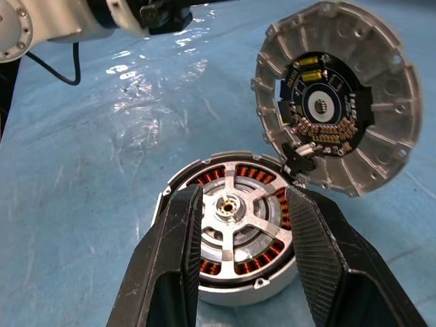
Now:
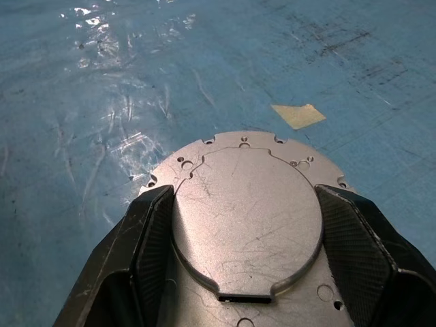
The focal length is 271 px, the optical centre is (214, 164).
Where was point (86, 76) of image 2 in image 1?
[129, 109]
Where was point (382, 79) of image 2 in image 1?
hidden
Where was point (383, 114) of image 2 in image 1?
hidden
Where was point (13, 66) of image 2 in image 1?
[80, 108]
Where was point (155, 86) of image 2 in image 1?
[177, 111]
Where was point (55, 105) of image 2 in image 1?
[109, 129]
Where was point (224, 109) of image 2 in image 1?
[225, 121]
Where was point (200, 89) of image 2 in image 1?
[209, 110]
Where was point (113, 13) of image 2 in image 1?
[147, 66]
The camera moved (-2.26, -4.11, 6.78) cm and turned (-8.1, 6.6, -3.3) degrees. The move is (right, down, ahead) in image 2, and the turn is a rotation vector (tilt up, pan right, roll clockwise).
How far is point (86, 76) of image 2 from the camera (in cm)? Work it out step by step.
Match in image 1: (129, 109)
Lens distortion: small
With the camera's turn undone = (129, 109) rotated by (8.1, -6.6, 3.3) degrees = (94, 58)
Disparity in y = 58 - 76 = -18 px
Pixels from centre = 58 - 164 = -106 px
Depth = (focal length · move down - pixels from centre · move ahead) / disparity = (271 · (-4.11) - (-106) · 6.78) / (-18) = (-1113.81 - (-718.68)) / (-18) = -395.13 / (-18) = 22.0 cm
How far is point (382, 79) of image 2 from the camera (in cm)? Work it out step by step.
Match in image 1: hidden, so can't triangulate
Depth ≈ 19.9 cm
